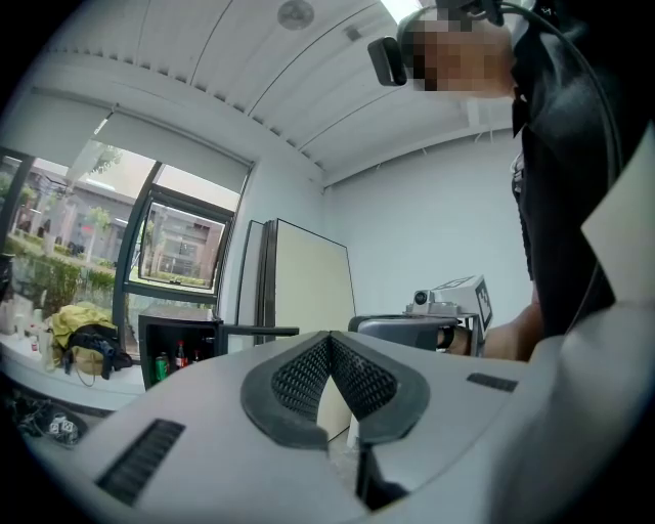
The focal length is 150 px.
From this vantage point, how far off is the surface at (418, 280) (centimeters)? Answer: In this image, the depth of the surface at (418, 280) is roughly 110.0 centimeters.
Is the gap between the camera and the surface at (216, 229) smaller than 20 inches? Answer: No
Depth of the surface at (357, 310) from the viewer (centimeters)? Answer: In this image, the depth of the surface at (357, 310) is roughly 135.3 centimeters.
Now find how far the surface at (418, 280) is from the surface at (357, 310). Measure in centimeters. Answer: The distance separating the surface at (357, 310) and the surface at (418, 280) is roughly 58.2 centimeters.
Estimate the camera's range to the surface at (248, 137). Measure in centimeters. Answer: The range from the camera to the surface at (248, 137) is 112.7 centimeters.
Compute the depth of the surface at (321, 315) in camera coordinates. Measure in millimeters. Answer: From the lens, the surface at (321, 315) is about 1063 millimeters away.
